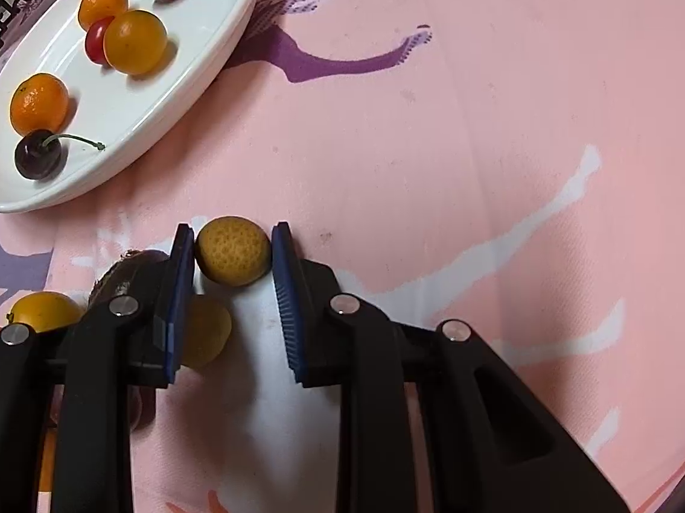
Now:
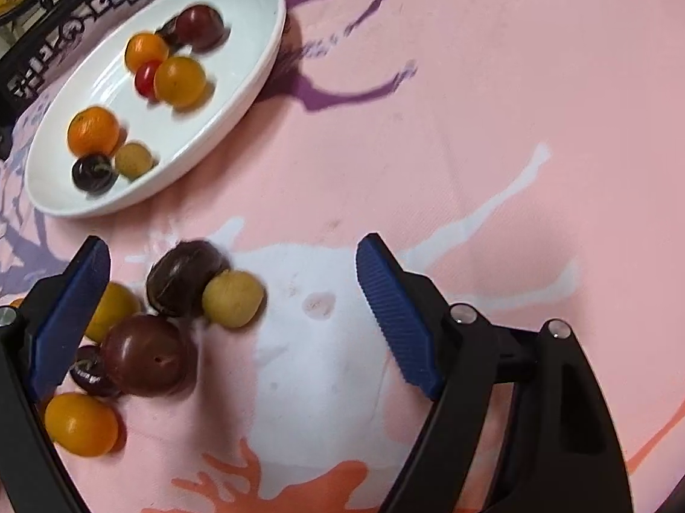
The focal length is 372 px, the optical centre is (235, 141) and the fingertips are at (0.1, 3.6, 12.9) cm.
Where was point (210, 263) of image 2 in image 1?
[162, 280]
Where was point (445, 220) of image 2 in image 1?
[472, 240]
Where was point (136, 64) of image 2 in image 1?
[89, 22]
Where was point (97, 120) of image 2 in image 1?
[41, 90]
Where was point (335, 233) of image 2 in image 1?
[328, 247]
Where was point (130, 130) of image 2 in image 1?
[81, 102]
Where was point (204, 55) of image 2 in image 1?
[168, 6]
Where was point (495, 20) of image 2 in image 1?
out of view
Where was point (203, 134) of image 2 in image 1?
[159, 109]
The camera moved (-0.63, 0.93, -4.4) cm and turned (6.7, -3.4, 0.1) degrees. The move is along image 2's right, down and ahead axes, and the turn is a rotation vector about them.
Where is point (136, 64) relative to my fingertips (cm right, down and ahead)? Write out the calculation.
Match in image 1: (89, 22)
Lens distortion: too large to triangulate
Estimated depth ≈ 29.8 cm
Right of the camera ≈ -8.3 cm
Down from the camera ≈ -6.4 cm
From the fingertips = (right, down, depth) - fingertips = (-8.3, -6.4, 29.8) - (0.1, 3.6, 12.9) = (-8.4, -10.0, 16.9) cm
Is that point where the fingertips would close? no
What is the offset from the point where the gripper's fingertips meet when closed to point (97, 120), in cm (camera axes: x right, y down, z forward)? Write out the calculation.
Match in image 1: (41, 90)
Lens distortion: too large to triangulate
Estimated depth ≈ 26.2 cm
Right of the camera ≈ -10.2 cm
Down from the camera ≈ -1.6 cm
From the fingertips = (right, down, depth) - fingertips = (-10.2, -1.6, 26.2) - (0.1, 3.6, 12.9) = (-10.3, -5.2, 13.3) cm
Is that point where the fingertips would close? no
